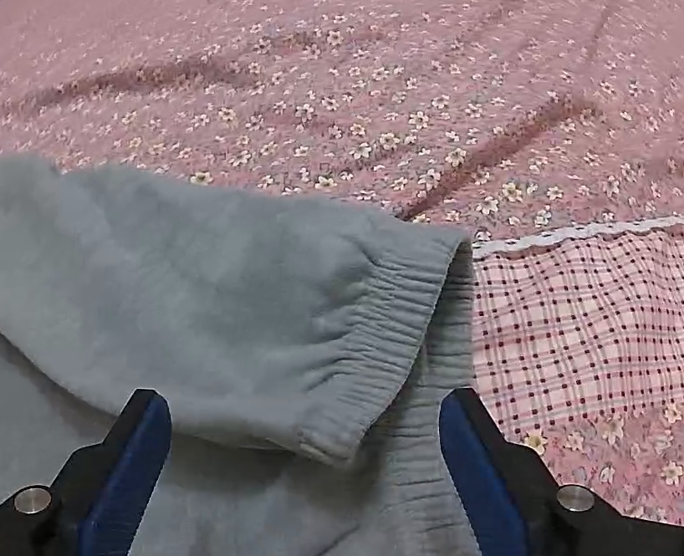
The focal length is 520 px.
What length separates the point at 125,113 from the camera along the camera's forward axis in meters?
0.310

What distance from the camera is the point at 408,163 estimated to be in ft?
0.844

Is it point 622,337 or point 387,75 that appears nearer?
point 622,337

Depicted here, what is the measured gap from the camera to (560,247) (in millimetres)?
217

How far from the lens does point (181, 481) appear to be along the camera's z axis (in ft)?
0.529

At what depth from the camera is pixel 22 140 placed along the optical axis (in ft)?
1.008

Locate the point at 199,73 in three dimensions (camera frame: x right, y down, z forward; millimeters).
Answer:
(-96, -139, 321)

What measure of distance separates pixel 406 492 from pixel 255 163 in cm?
18.4

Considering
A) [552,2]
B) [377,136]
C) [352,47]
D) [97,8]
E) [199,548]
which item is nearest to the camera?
[199,548]

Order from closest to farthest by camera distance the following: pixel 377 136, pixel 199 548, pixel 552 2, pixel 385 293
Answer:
pixel 199 548, pixel 385 293, pixel 377 136, pixel 552 2

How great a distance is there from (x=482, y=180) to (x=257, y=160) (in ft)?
0.384

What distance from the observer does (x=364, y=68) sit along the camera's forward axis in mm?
316

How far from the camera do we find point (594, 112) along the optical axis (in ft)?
0.919

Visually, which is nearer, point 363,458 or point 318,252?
point 363,458

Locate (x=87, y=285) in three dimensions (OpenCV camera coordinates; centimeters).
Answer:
(-10.6, 0.4, 19.6)

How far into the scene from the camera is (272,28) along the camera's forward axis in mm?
368

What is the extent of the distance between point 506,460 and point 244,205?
15.0cm

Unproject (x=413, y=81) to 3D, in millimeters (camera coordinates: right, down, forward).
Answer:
(46, -122, 305)

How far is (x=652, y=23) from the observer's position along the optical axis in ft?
1.219

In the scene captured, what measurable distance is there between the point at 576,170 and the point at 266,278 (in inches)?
6.82

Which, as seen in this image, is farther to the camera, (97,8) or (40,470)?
(97,8)

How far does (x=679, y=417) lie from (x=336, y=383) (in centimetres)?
13.5

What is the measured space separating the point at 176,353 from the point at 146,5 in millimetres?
458
